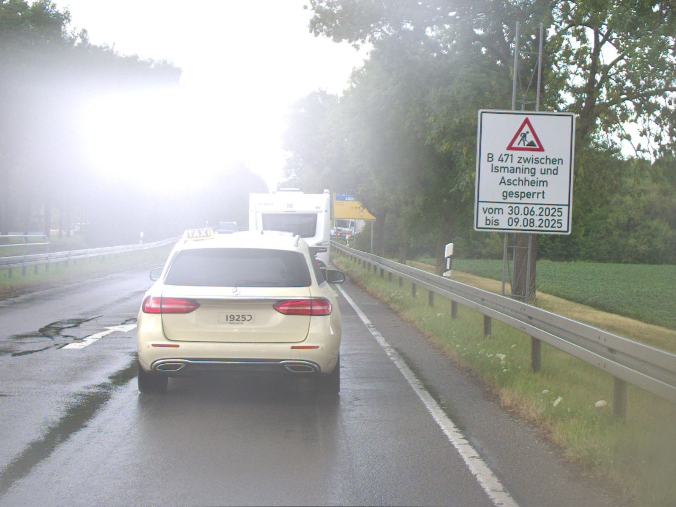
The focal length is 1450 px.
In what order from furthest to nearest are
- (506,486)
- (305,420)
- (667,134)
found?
1. (667,134)
2. (305,420)
3. (506,486)

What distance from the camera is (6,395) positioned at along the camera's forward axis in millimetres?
12930

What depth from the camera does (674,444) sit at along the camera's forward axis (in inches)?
379

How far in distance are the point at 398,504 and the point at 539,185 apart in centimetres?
2233

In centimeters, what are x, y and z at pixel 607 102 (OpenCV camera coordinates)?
(644, -359, 3470)

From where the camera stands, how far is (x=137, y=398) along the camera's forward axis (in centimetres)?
1194

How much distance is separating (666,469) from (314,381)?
422 centimetres

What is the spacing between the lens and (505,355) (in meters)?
16.3

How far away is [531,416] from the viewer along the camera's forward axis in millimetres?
11651

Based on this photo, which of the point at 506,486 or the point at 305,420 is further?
the point at 305,420

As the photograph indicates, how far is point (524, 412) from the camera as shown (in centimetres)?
1198

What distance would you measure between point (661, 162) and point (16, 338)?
18823mm

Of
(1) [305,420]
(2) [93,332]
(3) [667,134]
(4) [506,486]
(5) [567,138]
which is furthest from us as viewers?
(3) [667,134]

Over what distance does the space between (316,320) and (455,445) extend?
233cm

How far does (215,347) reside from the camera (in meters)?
12.1

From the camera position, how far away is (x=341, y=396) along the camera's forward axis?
12.9 m

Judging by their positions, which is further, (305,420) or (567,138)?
(567,138)

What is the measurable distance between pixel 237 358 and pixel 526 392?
272 cm

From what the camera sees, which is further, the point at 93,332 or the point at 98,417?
the point at 93,332

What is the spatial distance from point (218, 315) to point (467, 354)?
17.7ft

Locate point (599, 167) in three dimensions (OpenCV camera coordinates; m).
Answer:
(6.23, -2.03, 34.69)

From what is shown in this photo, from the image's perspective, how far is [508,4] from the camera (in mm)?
33015

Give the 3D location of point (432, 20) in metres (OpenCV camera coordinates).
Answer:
(2.27, -5.53, 34.64)
